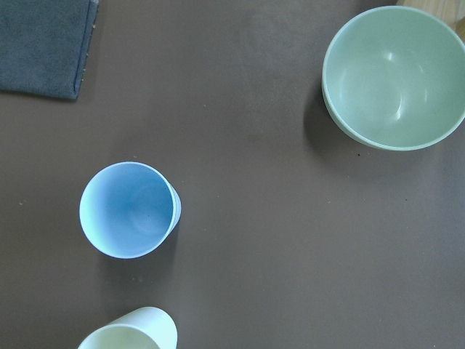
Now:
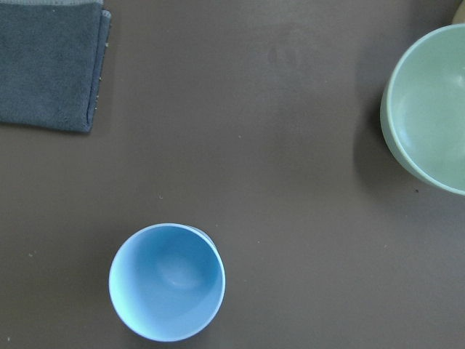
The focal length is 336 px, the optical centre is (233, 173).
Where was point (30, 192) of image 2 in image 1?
[23, 150]
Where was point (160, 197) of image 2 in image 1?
[135, 156]
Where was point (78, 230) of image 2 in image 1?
[63, 183]
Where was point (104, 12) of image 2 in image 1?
out of view
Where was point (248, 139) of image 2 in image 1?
[212, 108]
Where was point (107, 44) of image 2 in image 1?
[94, 26]
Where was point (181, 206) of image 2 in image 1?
[152, 164]
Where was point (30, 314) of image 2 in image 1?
[17, 255]
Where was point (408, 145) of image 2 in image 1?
[350, 115]
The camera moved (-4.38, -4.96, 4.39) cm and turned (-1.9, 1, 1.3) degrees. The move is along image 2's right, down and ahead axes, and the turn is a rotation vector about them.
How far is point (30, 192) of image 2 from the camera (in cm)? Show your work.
Match in image 1: (23, 150)
Lens distortion: small
Without the rotation = (23, 150) rotated by (1.9, -1, -1.3) degrees = (14, 143)
Disparity in y = 143 - 192 = -49 px
Pixels from centre = 143 - 173 = -30 px
Depth = (focal length * move down - pixels from centre * move ahead) / disparity = (336 * (-4.96) - (-30) * 4.39) / (-49) = (-1666.56 - (-131.7)) / (-49) = -1534.86 / (-49) = 31.3 cm
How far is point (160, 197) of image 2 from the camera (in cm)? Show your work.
Match in image 1: (135, 156)
Lens distortion: small
Without the rotation = (135, 156) rotated by (1.9, -1, -1.3) degrees = (128, 147)
Disparity in y = 147 - 197 = -50 px
Pixels from centre = 147 - 173 = -26 px
Depth = (focal length * move down - pixels from centre * move ahead) / disparity = (336 * (-4.96) - (-26) * 4.39) / (-50) = (-1666.56 - (-114.14)) / (-50) = -1552.42 / (-50) = 31.0 cm
